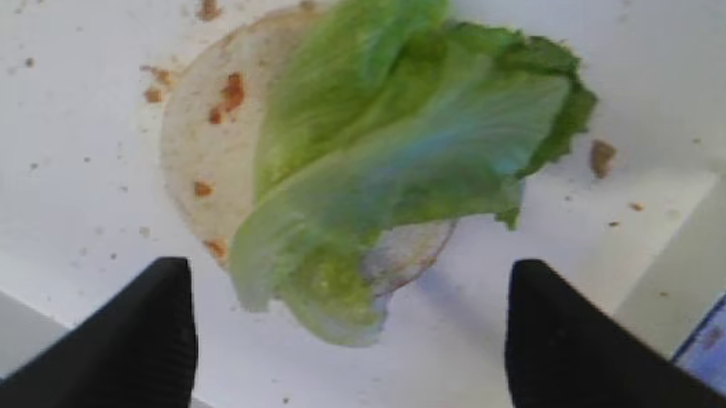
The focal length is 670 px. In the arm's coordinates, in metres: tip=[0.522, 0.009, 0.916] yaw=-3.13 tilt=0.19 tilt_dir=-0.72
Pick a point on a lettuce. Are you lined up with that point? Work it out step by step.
Lettuce: pixel (411, 117)
Spot straight below the gripper: (381, 199)
Error right in the picture ~ 0.007 m
Error up in the picture ~ 0.023 m
Picture right, in the arm's axes = (cos(yaw), sin(yaw)) = (cos(-3.13), sin(-3.13)) = (-1.000, -0.012)
Picture up, in the arm's axes = (-sin(yaw), cos(yaw)) = (0.012, -1.000)
Move = error right * picture right + error up * picture up = 0.007 * (-1.000, -0.012) + 0.023 * (0.012, -1.000) = (-0.007, -0.023) m
Goal = tip + move = (0.522, 0.009) + (-0.007, -0.023) = (0.515, -0.014) m
Distance to move = sqrt((-0.007)**2 + (-0.023)**2) = 0.024 m
Lined up (within 0.02 m)? 0.024 >= 0.02, so no
